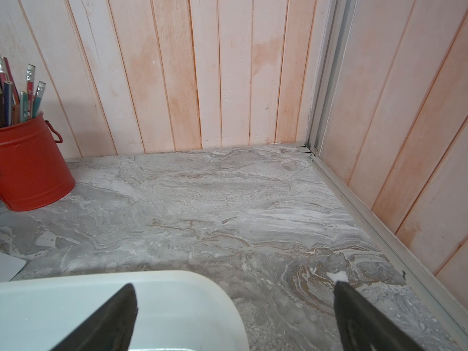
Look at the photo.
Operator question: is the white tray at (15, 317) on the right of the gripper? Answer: No
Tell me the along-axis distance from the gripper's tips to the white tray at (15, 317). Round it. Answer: 2 centimetres
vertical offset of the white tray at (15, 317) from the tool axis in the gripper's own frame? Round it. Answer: Down by 6 centimetres
